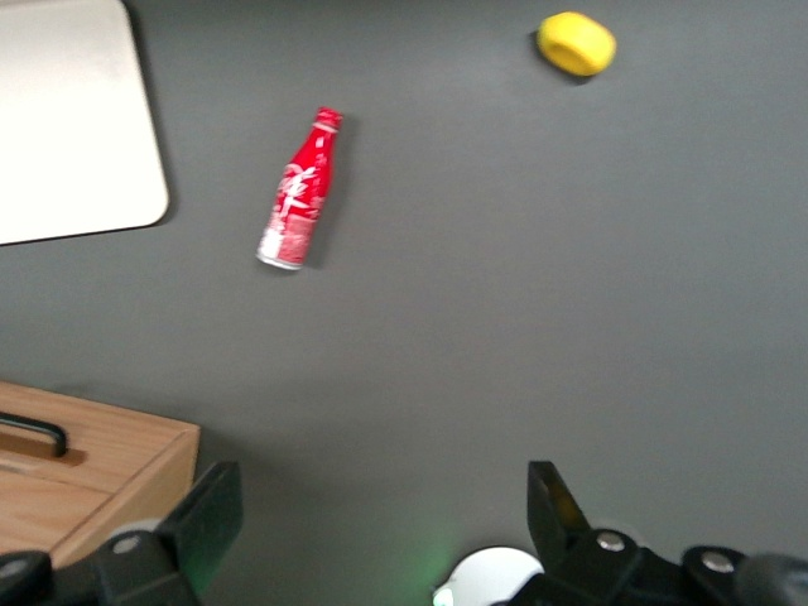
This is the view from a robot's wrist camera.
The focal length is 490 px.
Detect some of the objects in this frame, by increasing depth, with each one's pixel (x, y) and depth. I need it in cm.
1. yellow object: [572, 42]; 52.2 cm
2. wooden drawer box: [120, 466]; 53.4 cm
3. red bottle: [304, 184]; 54.8 cm
4. silver laptop: [78, 149]; 58.5 cm

